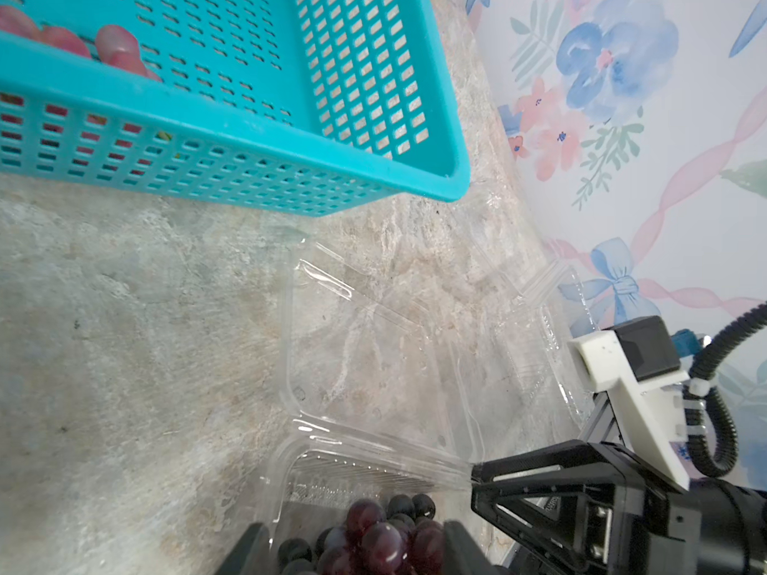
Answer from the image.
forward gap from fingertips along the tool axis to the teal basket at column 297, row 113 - 257 mm
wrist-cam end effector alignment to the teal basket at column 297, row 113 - left by 46 mm, up by 94 mm
